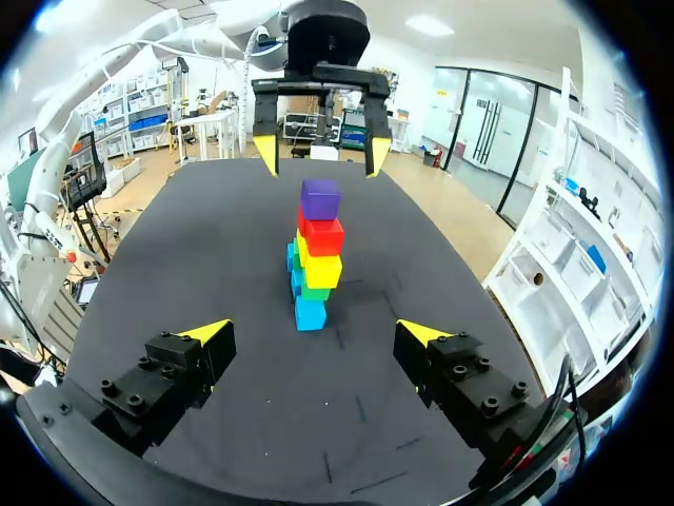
**I'd like the distance from the camera to the purple cube at (318, 199).
A: 9.3 centimetres
B: 19.5 centimetres
C: 4.4 centimetres
D: 41.3 centimetres**
B

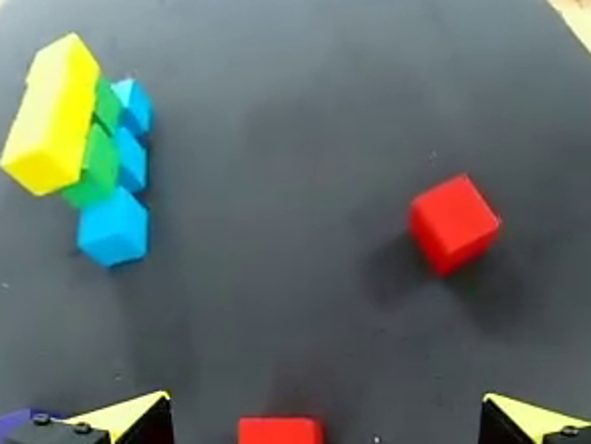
**I'd like the distance from the camera to the dark table at (325, 55).
A: 28.4 centimetres
B: 43.4 centimetres**
A

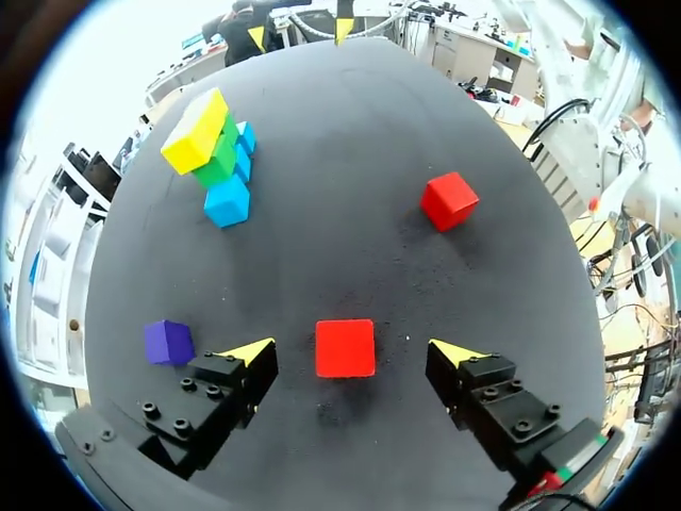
**I'd like the distance from the camera to the purple cube at (168, 341).
A: 11.2 centimetres
B: 21.5 centimetres**
A

